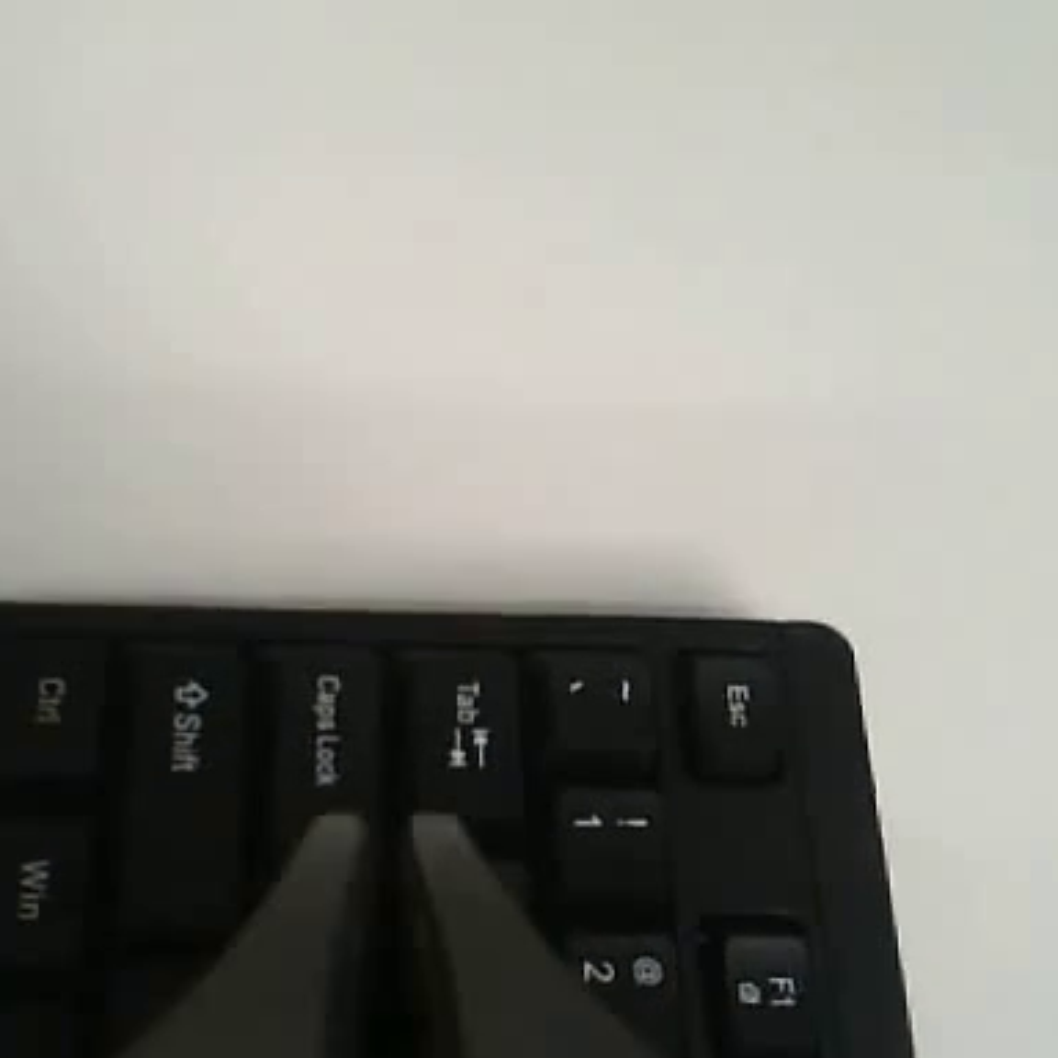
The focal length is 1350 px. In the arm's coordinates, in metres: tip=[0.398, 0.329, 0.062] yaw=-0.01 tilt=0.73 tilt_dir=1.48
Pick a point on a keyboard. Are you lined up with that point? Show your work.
Keyboard: at (84, 786)
Going straight down, the gripper lands at: (328, 1034)
Gap right in the picture ≈ -0.034 m
Gap up in the picture ≈ 0.030 m
Picture right, in the arm's axes = (cos(yaw), sin(yaw)) = (cos(-0.01), sin(-0.01)) = (1.000, -0.010)
Picture up, in the arm's axes = (-sin(yaw), cos(yaw)) = (0.010, 1.000)
Move = gap right * picture right + gap up * picture up = -0.034 * (1.000, -0.010) + 0.030 * (0.010, 1.000) = (-0.034, 0.030) m
New position = tip + move = (0.398, 0.329) + (-0.034, 0.030) = (0.364, 0.359) m
Distance to move = sqrt((-0.034)^2 + 0.030^2) = 0.045 m
Lined up (within 0.02 m)? 0.045 >= 0.02, so no
